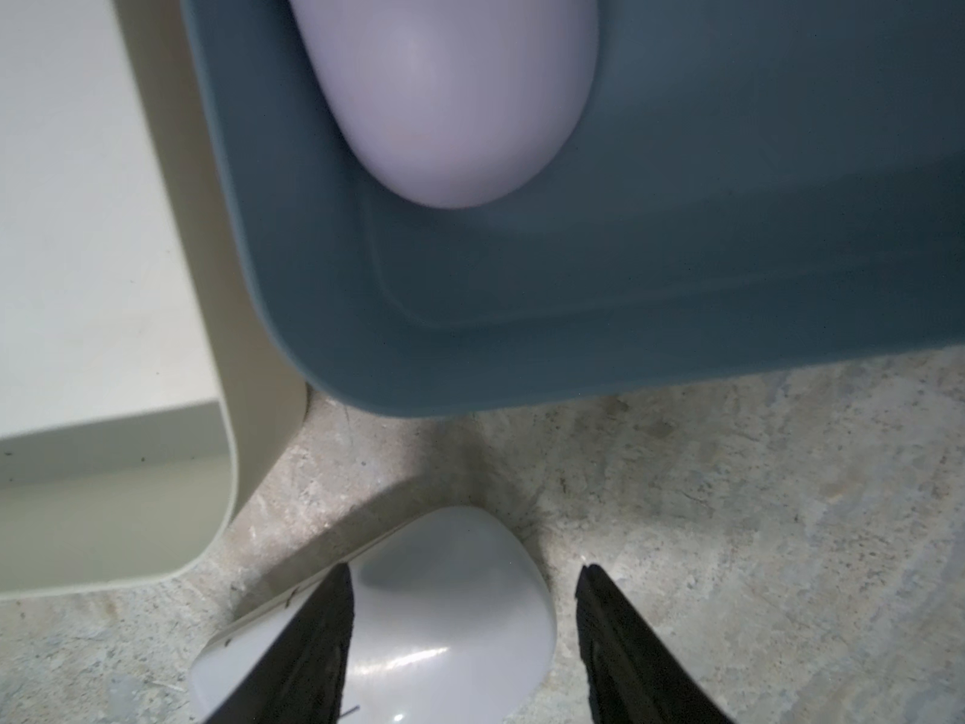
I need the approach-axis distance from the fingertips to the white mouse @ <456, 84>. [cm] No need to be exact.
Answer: 3
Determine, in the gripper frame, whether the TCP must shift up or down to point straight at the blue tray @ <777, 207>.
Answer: up
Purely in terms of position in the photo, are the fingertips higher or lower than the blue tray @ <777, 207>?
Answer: lower
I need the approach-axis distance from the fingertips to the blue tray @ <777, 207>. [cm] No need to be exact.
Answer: 4
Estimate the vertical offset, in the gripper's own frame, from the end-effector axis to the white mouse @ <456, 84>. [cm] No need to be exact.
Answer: up: 10
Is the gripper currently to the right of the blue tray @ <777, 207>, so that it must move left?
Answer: no
